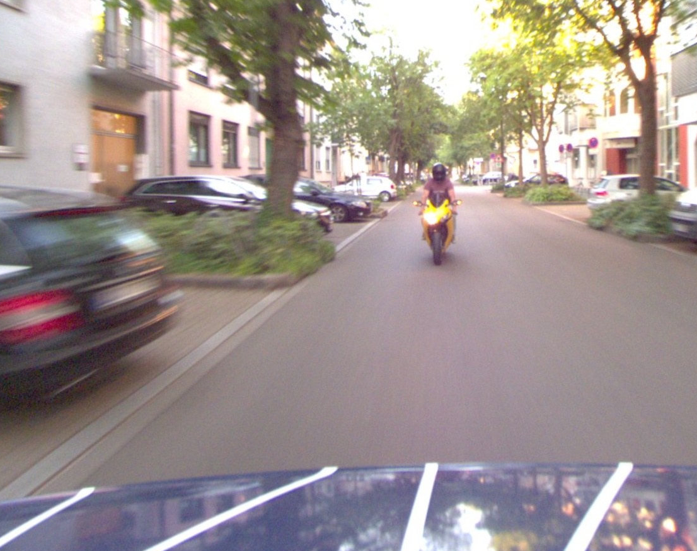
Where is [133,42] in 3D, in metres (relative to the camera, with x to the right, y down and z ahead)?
(-6.24, -6.96, 17.19)

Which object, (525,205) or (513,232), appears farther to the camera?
(525,205)

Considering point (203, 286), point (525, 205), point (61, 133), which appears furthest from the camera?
point (525, 205)

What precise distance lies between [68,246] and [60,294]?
409mm

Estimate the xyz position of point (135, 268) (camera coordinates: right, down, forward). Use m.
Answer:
(-1.56, -0.09, 4.68)

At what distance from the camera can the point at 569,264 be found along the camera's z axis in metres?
9.82

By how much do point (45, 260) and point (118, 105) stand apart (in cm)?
1383

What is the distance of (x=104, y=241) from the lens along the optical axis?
4.59m

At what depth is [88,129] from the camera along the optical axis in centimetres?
1512

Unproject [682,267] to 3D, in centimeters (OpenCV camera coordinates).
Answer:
(582, -11, 931)

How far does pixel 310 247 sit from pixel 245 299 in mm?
2148

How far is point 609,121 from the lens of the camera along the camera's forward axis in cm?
3033

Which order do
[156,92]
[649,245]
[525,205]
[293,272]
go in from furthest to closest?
[525,205] > [156,92] > [649,245] > [293,272]

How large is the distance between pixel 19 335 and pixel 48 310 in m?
0.19

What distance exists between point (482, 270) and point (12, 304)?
23.4 feet

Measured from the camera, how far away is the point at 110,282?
4215 millimetres

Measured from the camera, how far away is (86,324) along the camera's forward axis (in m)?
4.13

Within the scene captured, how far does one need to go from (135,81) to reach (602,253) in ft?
40.6

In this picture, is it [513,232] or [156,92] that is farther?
[156,92]

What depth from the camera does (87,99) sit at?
14.9m

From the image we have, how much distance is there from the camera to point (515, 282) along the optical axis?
8203mm

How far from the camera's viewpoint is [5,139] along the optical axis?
1293 cm
